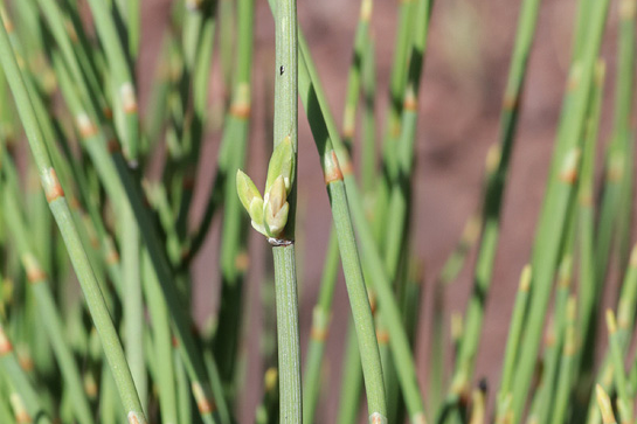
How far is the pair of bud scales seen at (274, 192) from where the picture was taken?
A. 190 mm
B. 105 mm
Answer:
A. 190 mm
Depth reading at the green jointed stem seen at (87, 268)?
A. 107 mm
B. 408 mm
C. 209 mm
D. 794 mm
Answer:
C. 209 mm
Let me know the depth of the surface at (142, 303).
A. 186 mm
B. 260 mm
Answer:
B. 260 mm
